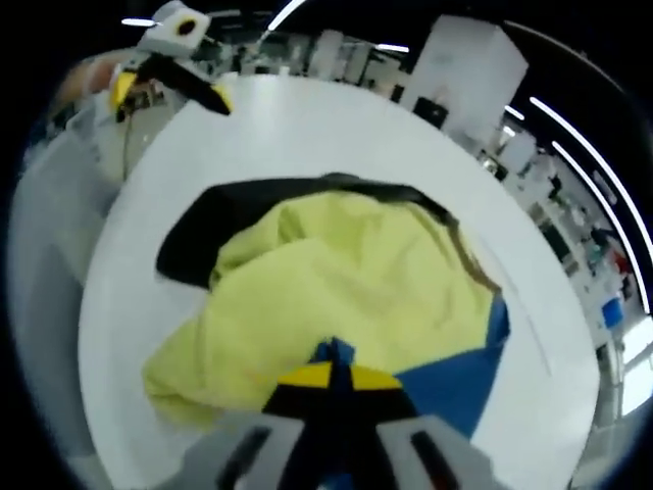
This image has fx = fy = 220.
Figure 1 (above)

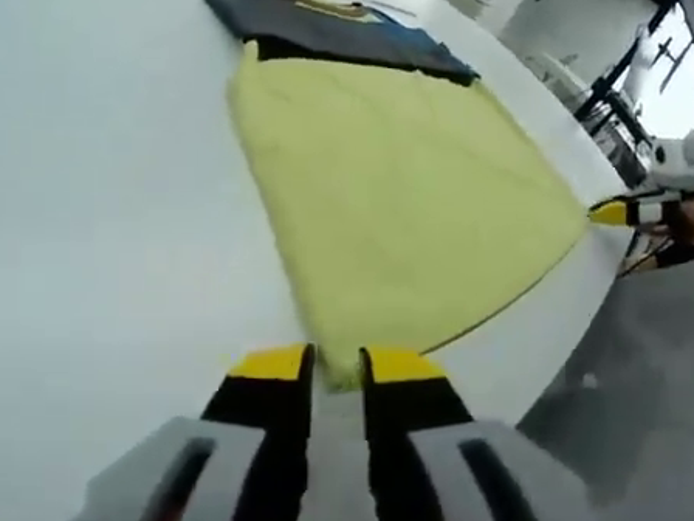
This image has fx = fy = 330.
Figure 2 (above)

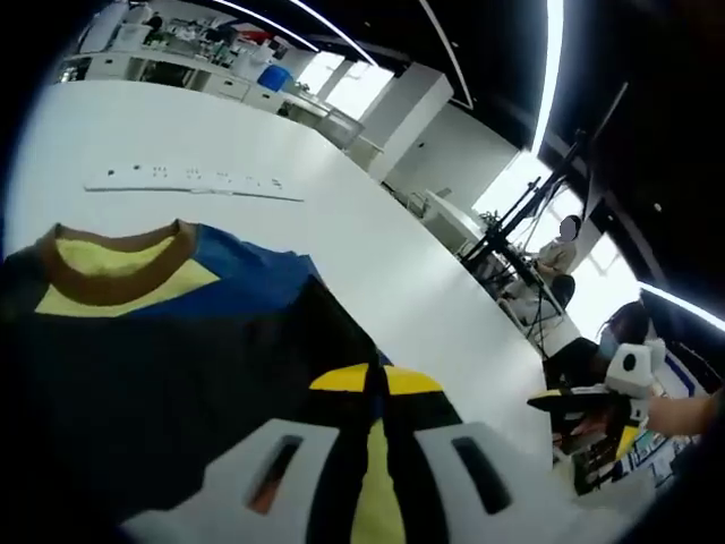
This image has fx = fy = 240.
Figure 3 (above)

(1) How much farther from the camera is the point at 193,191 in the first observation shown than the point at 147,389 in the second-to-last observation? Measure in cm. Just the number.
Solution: 10.5
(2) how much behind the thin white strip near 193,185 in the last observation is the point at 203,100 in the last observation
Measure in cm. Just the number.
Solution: 20.8
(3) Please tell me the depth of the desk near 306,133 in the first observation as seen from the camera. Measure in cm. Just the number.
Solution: 36.7
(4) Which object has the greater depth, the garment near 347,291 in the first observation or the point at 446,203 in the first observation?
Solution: point at 446,203 in the first observation
